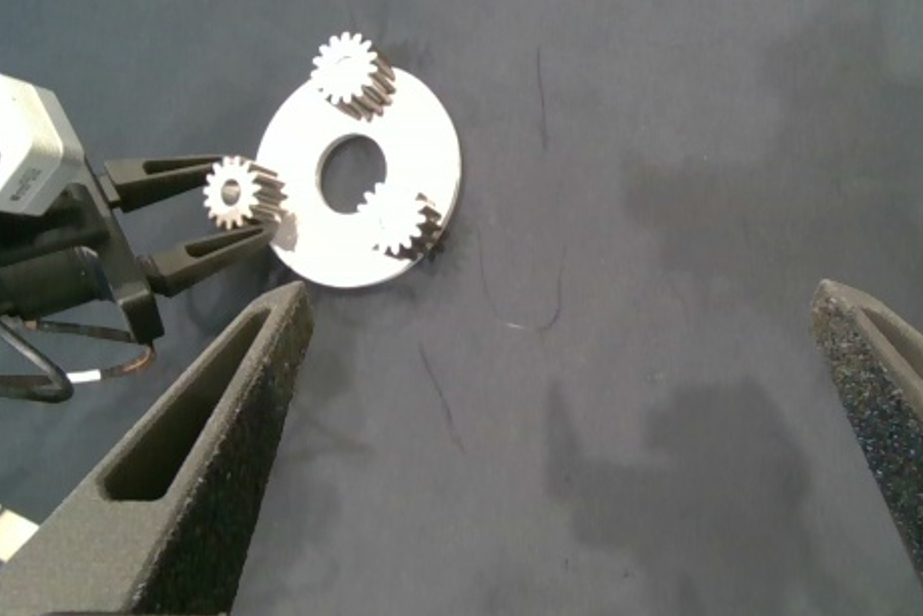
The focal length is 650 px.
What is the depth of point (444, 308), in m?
0.380
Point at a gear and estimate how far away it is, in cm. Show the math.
Location: (352, 77)
Edge pixels: (330, 100), (378, 52)
Size in the image = sqrt((378 - 330)^2 + (100 - 52)^2) = 68 px
Real size: about 3.8 cm
Distance = focal length * real size / size in the image = 650 * 3.8 / 68 = 36.3 cm
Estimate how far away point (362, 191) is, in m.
0.400
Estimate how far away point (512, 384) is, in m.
0.366
